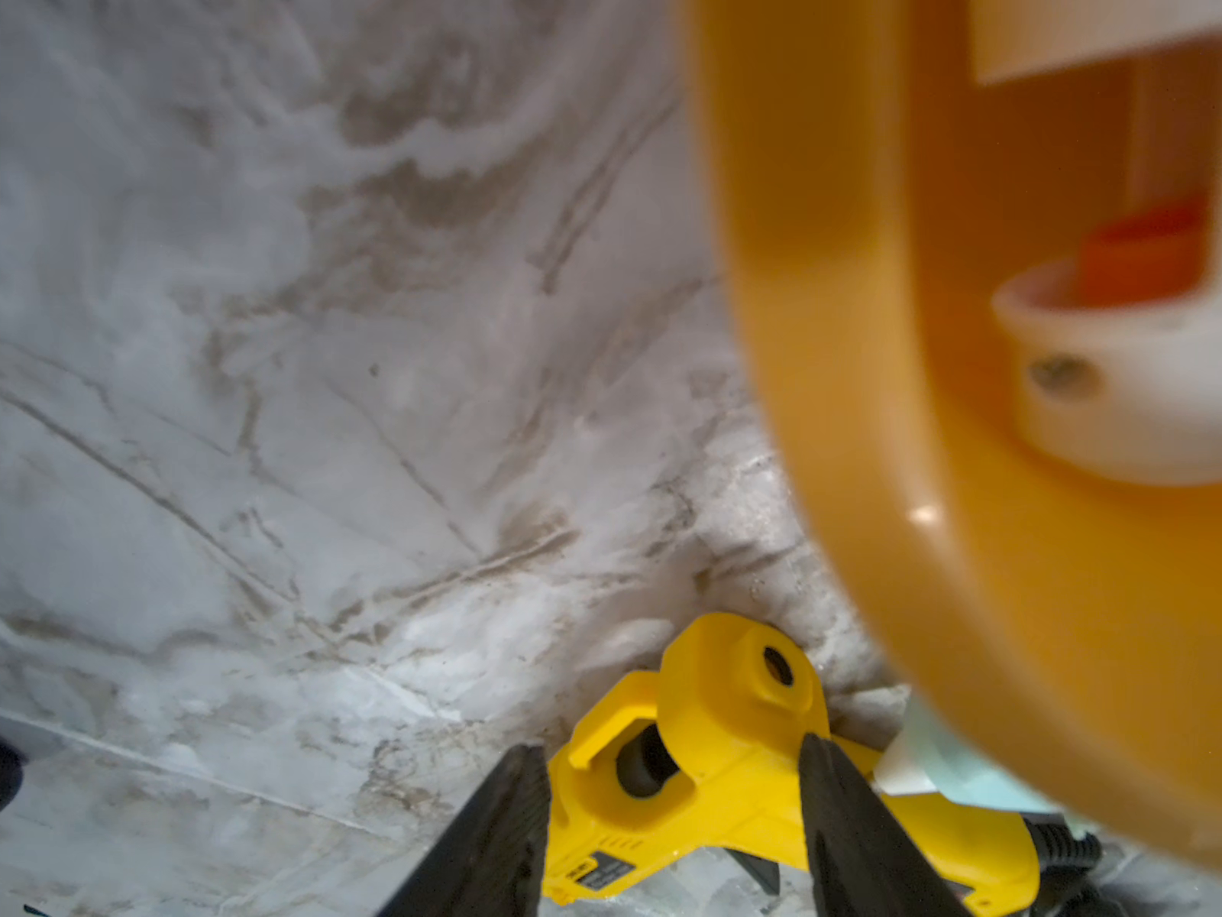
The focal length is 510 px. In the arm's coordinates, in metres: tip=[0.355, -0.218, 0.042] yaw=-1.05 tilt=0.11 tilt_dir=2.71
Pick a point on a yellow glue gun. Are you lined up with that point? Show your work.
Yellow glue gun: at (693, 714)
Going straight down, the gripper lands at: (678, 752)
Offset right in the picture: about 0.002 m
Offset up in the picture: about 0.007 m
Picture right, in the arm's axes = (cos(yaw), sin(yaw)) = (cos(-1.05), sin(-1.05)) = (0.498, -0.867)
Picture up, in the arm's axes = (-sin(yaw), cos(yaw)) = (0.867, 0.498)
Move = offset right * picture right + offset up * picture up = 0.002 * (0.498, -0.867) + 0.007 * (0.867, 0.498) = (0.007, 0.002) m
Goal = tip + move = (0.355, -0.218) + (0.007, 0.002) = (0.362, -0.216) m
Distance to move = sqrt(0.007^2 + 0.002^2) = 0.007 m
Lined up (within 0.02 m)? 0.007 < 0.02, so yes
